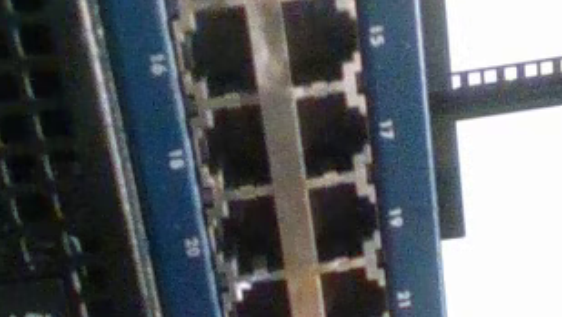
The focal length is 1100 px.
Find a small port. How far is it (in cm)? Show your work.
Position in the image: (333, 133)
Opposite edges: (328, 95), (339, 169)
Size in the image = √((339 − 328)² + (169 − 95)²) = 75 px
True size ≈ 1.1 cm
Depth = focal length × true size ÷ size in the image = 1100 × 1.1 ÷ 75 = 16.1 cm
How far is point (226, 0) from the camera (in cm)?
15.4
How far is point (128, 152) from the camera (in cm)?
16.1
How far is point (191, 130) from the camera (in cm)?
16.1
